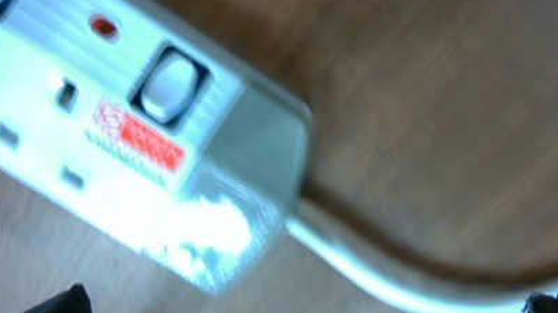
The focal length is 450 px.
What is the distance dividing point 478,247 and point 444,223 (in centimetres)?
1.5

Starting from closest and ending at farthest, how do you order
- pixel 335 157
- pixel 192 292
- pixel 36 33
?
pixel 36 33 < pixel 335 157 < pixel 192 292

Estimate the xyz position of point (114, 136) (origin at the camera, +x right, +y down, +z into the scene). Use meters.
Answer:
(-0.046, -0.006, 0.130)

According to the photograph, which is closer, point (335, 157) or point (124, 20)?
point (124, 20)

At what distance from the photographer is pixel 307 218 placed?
5.88 inches

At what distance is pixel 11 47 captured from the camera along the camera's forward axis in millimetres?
124

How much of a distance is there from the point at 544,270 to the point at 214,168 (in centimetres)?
11.8

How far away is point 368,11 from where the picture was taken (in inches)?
5.07

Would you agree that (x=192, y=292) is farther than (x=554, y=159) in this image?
Yes

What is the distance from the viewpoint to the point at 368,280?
15.2 centimetres

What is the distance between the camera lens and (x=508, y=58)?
0.415 feet

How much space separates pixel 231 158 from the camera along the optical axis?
0.13 meters

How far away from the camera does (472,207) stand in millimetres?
146

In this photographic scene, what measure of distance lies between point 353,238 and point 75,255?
0.11m

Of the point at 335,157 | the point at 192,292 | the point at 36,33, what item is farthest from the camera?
the point at 192,292

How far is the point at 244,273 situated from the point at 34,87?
0.10 m

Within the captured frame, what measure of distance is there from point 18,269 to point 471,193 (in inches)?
7.02

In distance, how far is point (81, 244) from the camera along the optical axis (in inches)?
7.07

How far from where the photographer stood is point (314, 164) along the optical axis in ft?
0.49

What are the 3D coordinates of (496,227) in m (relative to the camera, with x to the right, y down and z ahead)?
(0.073, 0.024, 0.147)

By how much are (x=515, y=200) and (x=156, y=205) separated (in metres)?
0.11

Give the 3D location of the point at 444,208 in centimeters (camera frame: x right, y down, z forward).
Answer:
(5.6, 1.7, 14.7)
